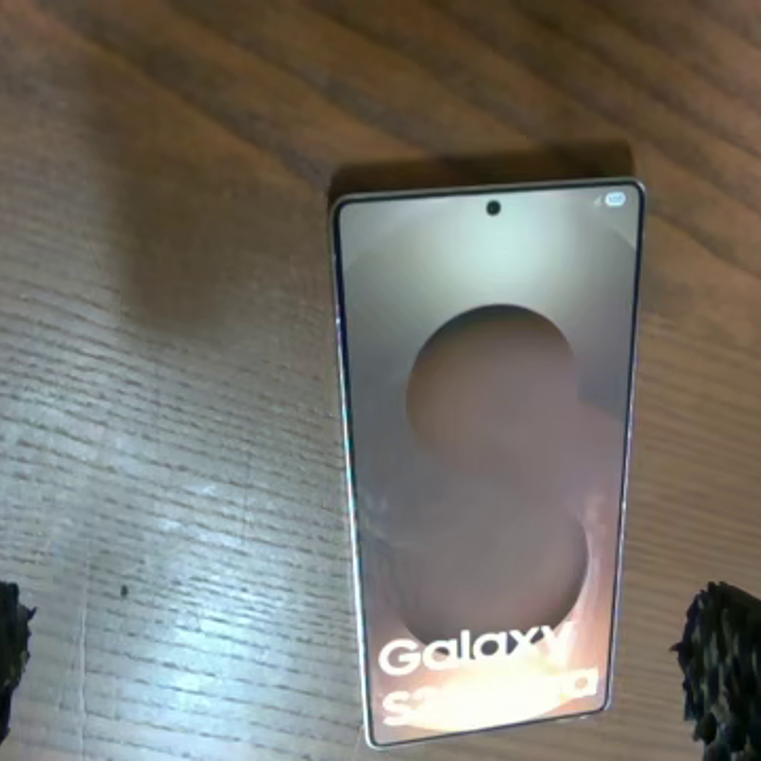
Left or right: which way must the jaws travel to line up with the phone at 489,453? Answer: Pretty sure it's right.
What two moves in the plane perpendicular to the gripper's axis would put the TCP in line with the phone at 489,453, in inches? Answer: You'd move 1.3 in to the right and 1.0 in down.
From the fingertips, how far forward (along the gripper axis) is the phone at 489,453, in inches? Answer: 3.3 in in the pointing direction.
